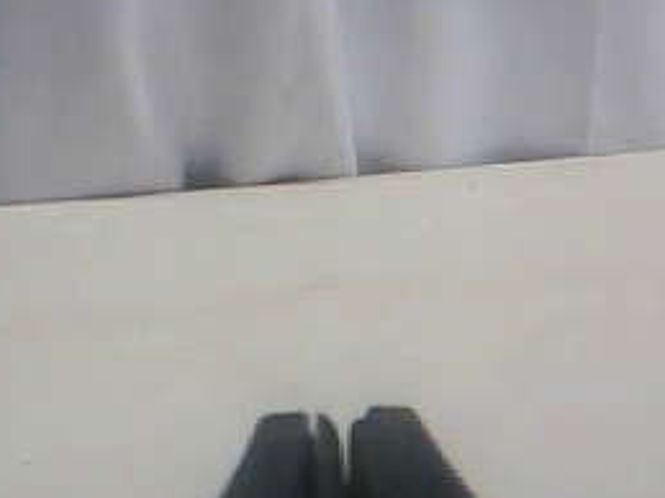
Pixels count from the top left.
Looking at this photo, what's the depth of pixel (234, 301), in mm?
It's 580 millimetres away.
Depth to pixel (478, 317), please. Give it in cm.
Roughly 55.5 centimetres from the viewpoint.
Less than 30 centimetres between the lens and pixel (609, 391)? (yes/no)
no
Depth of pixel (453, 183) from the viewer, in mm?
Looks like 681 millimetres.
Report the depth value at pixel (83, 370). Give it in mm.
Roughly 537 millimetres.
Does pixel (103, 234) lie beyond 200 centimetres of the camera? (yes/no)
no
